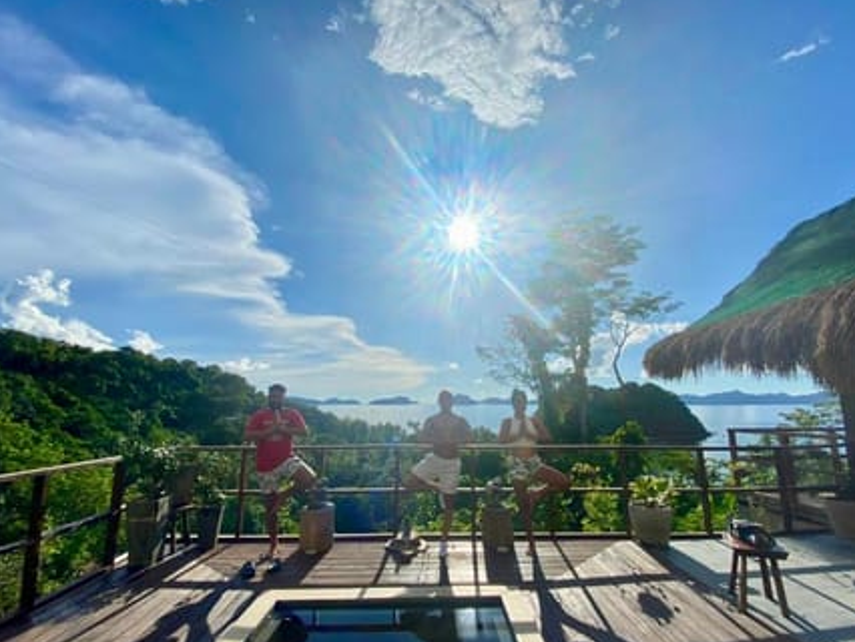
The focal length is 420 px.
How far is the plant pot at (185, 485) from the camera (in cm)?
367.0
